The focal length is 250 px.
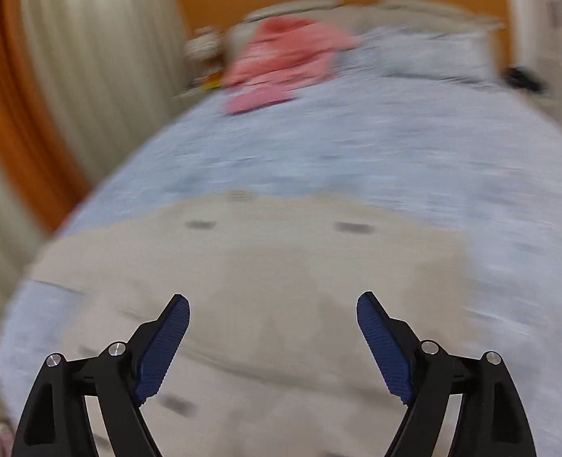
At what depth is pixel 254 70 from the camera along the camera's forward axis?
103.0 cm

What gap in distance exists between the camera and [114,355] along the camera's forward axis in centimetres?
6.1

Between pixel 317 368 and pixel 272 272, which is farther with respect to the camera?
pixel 272 272

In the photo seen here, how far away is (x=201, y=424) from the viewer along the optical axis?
0.167 metres

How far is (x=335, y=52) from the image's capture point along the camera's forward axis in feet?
3.172

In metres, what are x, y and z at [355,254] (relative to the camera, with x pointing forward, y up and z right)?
(0.282, -0.030, 0.086)

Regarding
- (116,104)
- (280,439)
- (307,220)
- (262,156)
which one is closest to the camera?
(280,439)

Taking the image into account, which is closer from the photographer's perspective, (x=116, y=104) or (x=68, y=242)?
(x=68, y=242)

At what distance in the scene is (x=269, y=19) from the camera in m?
1.091

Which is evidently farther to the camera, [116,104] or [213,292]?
[116,104]

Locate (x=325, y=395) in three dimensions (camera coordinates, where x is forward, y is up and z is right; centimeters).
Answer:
(17.7, -14.1, 3.9)

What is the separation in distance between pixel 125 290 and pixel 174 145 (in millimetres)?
530

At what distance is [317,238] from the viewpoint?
1.027 feet

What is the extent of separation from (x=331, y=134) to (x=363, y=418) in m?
0.523

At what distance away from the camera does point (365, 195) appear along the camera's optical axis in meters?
0.354

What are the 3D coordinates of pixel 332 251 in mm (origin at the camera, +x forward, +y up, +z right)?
(293, -27, 62)

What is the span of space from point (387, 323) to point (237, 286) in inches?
8.64

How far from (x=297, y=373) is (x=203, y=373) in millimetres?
92

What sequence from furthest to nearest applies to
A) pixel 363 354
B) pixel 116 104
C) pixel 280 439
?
1. pixel 116 104
2. pixel 363 354
3. pixel 280 439

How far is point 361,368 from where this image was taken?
189 mm

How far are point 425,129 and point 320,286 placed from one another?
0.474 metres

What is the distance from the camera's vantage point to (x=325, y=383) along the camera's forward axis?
186 millimetres

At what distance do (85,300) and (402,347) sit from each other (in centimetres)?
42.7
